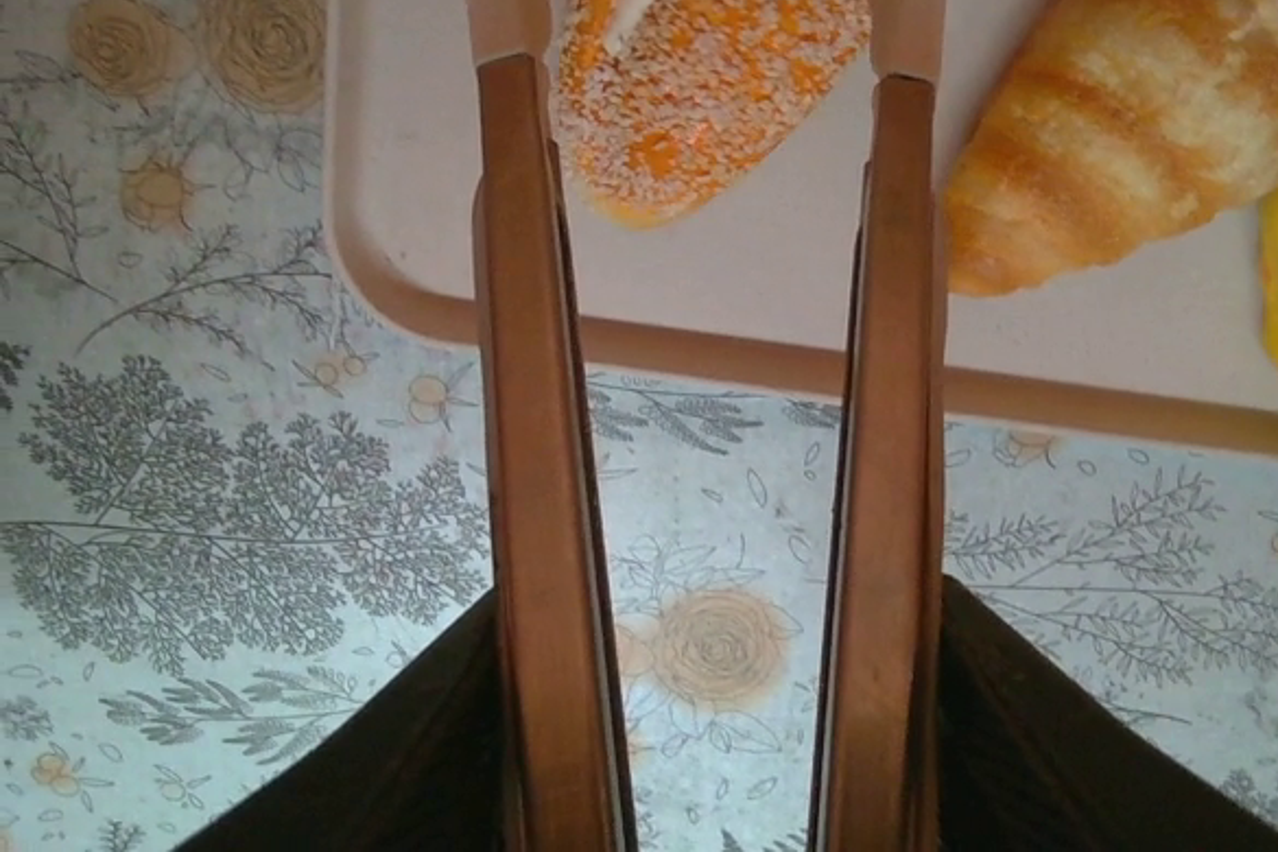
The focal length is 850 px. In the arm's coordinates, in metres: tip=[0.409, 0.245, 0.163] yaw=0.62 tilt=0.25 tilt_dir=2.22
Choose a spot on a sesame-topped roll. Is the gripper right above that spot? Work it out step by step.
Sesame-topped roll: at (711, 1)
Spot straight below the gripper: (717, 333)
Gap right in the image: about 0.000 m
Gap up in the image: about 0.081 m
Image right, in the arm's axes = (cos(yaw), sin(yaw)) = (cos(0.62), sin(0.62)) = (0.814, 0.581)
Image up, in the arm's axes = (-sin(yaw), cos(yaw)) = (-0.581, 0.814)
Move = gap right * image right + gap up * image up = 0.000 * (0.814, 0.581) + 0.081 * (-0.581, 0.814) = (-0.047, 0.066) m
New position = tip + move = (0.409, 0.245) + (-0.047, 0.066) = (0.362, 0.311) m
Length of the move = sqrt((-0.047)^2 + 0.066^2) = 0.081 m
Lined up (within 0.02 m)? 0.081 >= 0.02, so no
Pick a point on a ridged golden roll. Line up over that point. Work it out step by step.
Ridged golden roll: at (1158, 90)
Spot straight below the gripper: (717, 333)
Gap right in the image: about 0.097 m
Gap up in the image: about 0.062 m
Image right, in the arm's axes = (cos(yaw), sin(yaw)) = (cos(0.62), sin(0.62)) = (0.814, 0.581)
Image up, in the arm's axes = (-sin(yaw), cos(yaw)) = (-0.581, 0.814)
Move = gap right * image right + gap up * image up = 0.097 * (0.814, 0.581) + 0.062 * (-0.581, 0.814) = (0.043, 0.107) m
New position = tip + move = (0.409, 0.245) + (0.043, 0.107) = (0.452, 0.352) m
Length of the move = sqrt(0.043^2 + 0.107^2) = 0.115 m
Lined up before the move (within 0.02 m)? 0.115 >= 0.02, so no
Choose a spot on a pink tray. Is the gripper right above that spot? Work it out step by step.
Pink tray: at (416, 90)
Spot straight below the gripper: (717, 333)
Gap right in the image: about -0.078 m
Gap up in the image: about 0.068 m
Image right, in the arm's axes = (cos(yaw), sin(yaw)) = (cos(0.62), sin(0.62)) = (0.814, 0.581)
Image up, in the arm's axes = (-sin(yaw), cos(yaw)) = (-0.581, 0.814)
Move = gap right * image right + gap up * image up = -0.078 * (0.814, 0.581) + 0.068 * (-0.581, 0.814) = (-0.103, 0.010) m
New position = tip + move = (0.409, 0.245) + (-0.103, 0.010) = (0.306, 0.255) m
Length of the move = sqrt((-0.103)^2 + 0.010^2) = 0.103 m
Lined up (within 0.02 m)? 0.103 >= 0.02, so no
